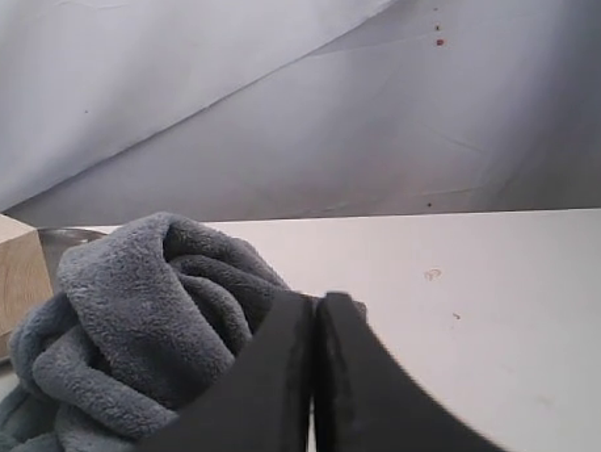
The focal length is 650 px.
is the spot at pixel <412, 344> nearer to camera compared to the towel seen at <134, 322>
no
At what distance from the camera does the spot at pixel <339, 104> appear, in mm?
Looks like 920 mm.
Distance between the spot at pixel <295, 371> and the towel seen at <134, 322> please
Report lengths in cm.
They're about 30.4 cm apart.
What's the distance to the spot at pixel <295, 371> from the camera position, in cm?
8.9 cm.
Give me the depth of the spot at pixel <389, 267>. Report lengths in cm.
Roughly 60.6 cm.
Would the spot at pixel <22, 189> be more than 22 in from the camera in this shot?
yes
